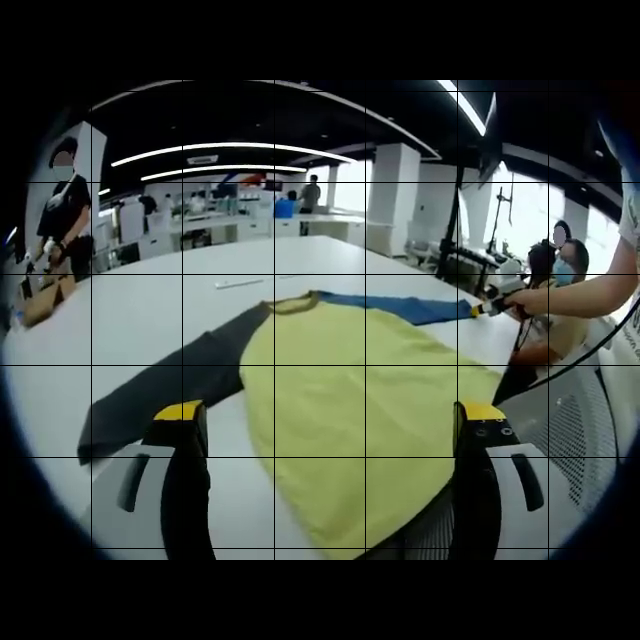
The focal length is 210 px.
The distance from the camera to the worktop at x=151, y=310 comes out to 37.8 centimeters.
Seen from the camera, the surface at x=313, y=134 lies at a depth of 330.4 centimeters.
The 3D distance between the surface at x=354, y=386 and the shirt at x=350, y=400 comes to 2.5 centimeters.
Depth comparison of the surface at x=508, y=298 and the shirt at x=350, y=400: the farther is the surface at x=508, y=298.
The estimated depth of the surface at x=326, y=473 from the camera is 16.8 centimeters.
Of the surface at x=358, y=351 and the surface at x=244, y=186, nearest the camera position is the surface at x=358, y=351.
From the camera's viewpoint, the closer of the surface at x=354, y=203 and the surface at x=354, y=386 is the surface at x=354, y=386.
